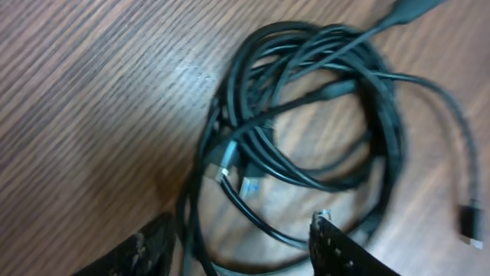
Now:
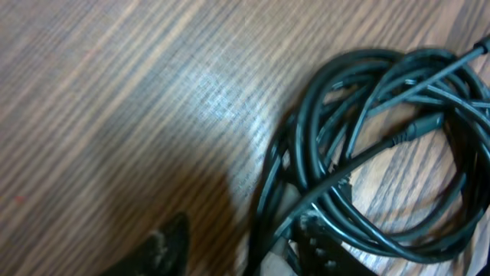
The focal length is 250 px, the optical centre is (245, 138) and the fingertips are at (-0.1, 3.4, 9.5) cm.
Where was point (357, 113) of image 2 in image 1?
[281, 72]
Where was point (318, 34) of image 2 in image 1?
[258, 7]
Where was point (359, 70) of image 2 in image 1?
[286, 39]
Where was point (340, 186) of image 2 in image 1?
[265, 129]
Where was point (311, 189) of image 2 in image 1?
[239, 127]
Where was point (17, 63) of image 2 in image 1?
out of view
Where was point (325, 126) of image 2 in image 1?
[257, 83]
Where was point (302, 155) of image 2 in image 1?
[234, 101]
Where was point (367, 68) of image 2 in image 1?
[293, 38]
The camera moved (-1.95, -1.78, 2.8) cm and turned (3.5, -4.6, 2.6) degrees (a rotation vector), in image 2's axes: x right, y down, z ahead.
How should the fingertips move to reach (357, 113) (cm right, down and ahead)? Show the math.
Same point in image 1: (281, 72)
Lens distortion: small
With the camera's turn undone = (281, 72) rotated by (-3.5, 4.6, -2.6) degrees = (298, 85)
Parallax in x = 298 - 357 = -59 px
Pixels from centre = 298 - 245 = 53 px
Depth = (focal length × move right - pixels from centre × move ahead) / parallax = (250 × (-1.95) - 53 × 2.8) / (-59) = (-487.5 - 148.4) / (-59) = -635.9 / (-59) = 10.8 cm
Right of the camera = (x - centre x) × depth / focal length = (357 - 245) × 10.8 / 250 = 4.8 cm
Down from the camera = (y - centre y) × depth / focal length = (113 - 138) × 10.8 / 250 = -1.1 cm
Offset = (right, down, depth) - fingertips = (4.8, -1.1, 10.8) - (-0.1, 3.4, 9.5) = (4.9, -4.5, 1.3) cm
Between the fingers? no
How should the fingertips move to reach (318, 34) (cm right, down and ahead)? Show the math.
Same point in image 1: (258, 7)
Lens distortion: small
With the camera's turn undone = (258, 7) rotated by (-3.5, 4.6, -2.6) degrees = (272, 24)
Parallax in x = 272 - 318 = -46 px
Pixels from centre = 272 - 245 = 27 px
Depth = (focal length × move right - pixels from centre × move ahead) / parallax = (250 × (-1.95) - 27 × 2.8) / (-46) = (-487.5 - 75.6) / (-46) = -563.1 / (-46) = 12.2 cm
Right of the camera = (x - centre x) × depth / focal length = (318 - 245) × 12.2 / 250 = 3.6 cm
Down from the camera = (y - centre y) × depth / focal length = (34 - 138) × 12.2 / 250 = -5.1 cm
Offset = (right, down, depth) - fingertips = (3.6, -5.1, 12.2) - (-0.1, 3.4, 9.5) = (3.7, -8.5, 2.7) cm
Between the fingers? no
